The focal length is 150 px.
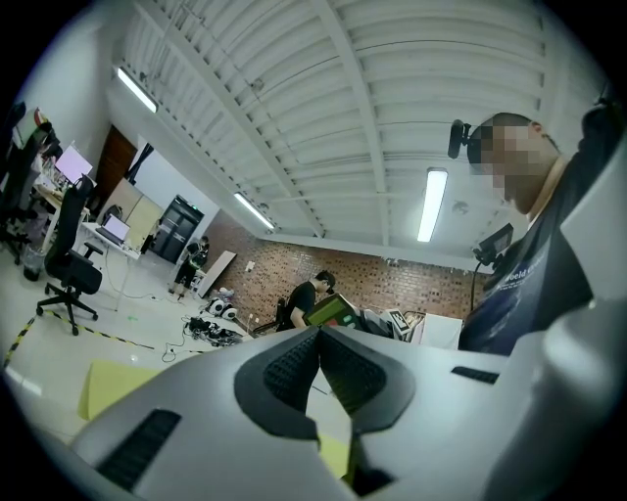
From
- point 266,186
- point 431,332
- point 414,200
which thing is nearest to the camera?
point 431,332

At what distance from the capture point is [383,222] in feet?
7.472

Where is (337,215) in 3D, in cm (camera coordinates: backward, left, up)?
(-289.0, -42.2, 72.2)

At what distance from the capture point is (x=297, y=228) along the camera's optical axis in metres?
4.040

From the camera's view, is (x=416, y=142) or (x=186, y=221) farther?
(x=186, y=221)

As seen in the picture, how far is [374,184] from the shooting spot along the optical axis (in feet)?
6.246

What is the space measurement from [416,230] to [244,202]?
3.360m

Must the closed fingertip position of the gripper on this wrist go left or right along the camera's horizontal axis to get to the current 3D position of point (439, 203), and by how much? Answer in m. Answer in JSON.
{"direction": "right", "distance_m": 1.280}

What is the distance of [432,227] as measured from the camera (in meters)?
1.581

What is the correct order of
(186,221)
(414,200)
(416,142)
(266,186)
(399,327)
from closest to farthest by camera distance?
(399,327)
(416,142)
(414,200)
(266,186)
(186,221)

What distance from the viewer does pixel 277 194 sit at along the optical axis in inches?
114.88

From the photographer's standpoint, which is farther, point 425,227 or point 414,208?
point 414,208

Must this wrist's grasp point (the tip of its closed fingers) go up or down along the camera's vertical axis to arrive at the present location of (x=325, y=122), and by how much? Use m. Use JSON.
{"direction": "up", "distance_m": 1.512}

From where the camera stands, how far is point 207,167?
2426 millimetres

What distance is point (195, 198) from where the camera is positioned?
20.428ft

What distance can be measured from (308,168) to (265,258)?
2.795m

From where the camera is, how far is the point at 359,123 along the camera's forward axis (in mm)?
1246

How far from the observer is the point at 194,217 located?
21.413ft

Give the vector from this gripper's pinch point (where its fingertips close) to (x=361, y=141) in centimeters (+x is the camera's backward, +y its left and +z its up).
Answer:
(-131.1, -50.1, 131.7)

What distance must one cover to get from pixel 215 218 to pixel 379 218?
8999mm

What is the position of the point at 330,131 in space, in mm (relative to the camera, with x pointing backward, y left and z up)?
(-1435, -165, 1399)

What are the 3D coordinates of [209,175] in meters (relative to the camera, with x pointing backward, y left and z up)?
(-2.771, 2.490, 1.775)

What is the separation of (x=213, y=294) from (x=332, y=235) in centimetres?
391.1

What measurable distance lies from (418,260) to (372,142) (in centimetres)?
213.1

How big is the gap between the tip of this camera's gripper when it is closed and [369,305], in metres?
2.614

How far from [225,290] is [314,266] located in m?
2.750

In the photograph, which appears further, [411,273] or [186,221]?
[186,221]
